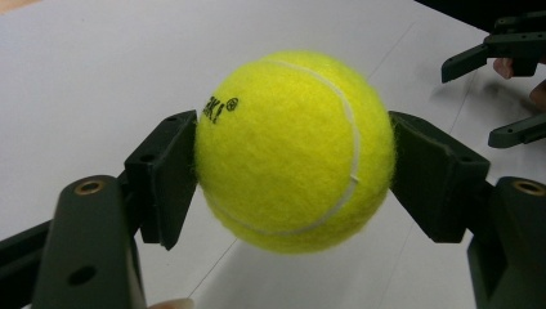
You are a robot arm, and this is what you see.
Jaw opening for the yellow-green tennis ball? (in centimeters)
5.3 cm
How far is the yellow-green tennis ball from me, looking through this camera? (in centimeters)
6.2 cm
